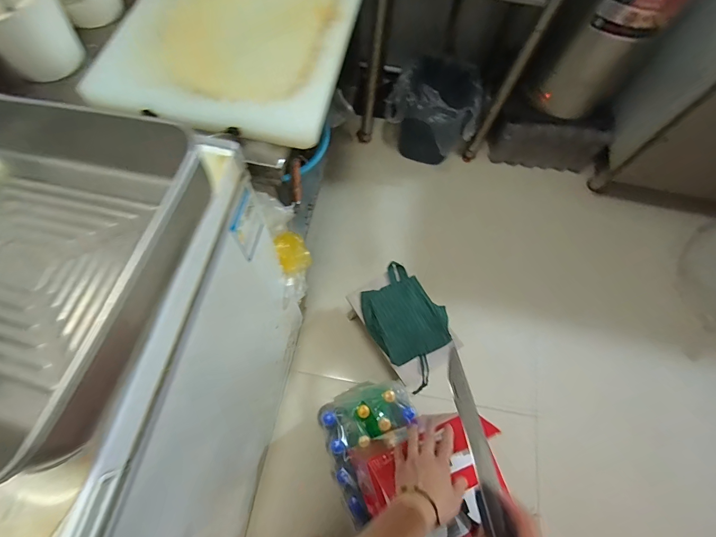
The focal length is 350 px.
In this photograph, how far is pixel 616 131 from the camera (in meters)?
1.225

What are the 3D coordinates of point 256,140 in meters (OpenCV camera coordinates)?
(-0.134, -0.169, 0.464)

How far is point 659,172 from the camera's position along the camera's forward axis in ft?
4.280

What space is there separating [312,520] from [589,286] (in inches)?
48.95

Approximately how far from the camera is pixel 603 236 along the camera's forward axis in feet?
4.294

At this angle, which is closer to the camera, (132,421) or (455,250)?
(132,421)

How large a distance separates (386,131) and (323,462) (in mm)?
1241

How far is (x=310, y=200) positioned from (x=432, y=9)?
0.767 meters

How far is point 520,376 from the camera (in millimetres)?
1492

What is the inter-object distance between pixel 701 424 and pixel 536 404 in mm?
523

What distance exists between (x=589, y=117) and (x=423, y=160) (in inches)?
21.86

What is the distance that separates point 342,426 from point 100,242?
2.332ft

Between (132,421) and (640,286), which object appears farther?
(640,286)

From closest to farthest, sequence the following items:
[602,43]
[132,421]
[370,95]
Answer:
1. [132,421]
2. [602,43]
3. [370,95]

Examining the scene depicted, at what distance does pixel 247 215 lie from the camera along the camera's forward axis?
47.7 centimetres

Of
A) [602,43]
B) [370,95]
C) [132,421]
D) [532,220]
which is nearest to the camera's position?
[132,421]

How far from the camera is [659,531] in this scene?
129.2 centimetres

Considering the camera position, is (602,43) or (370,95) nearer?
(602,43)

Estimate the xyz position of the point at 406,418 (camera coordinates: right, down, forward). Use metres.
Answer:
(0.118, 0.361, 0.860)

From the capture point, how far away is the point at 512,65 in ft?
3.785

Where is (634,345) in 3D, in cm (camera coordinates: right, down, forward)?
(103.6, 28.9, 134.1)

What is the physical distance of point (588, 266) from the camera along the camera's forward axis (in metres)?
1.350

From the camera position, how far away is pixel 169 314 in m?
0.329
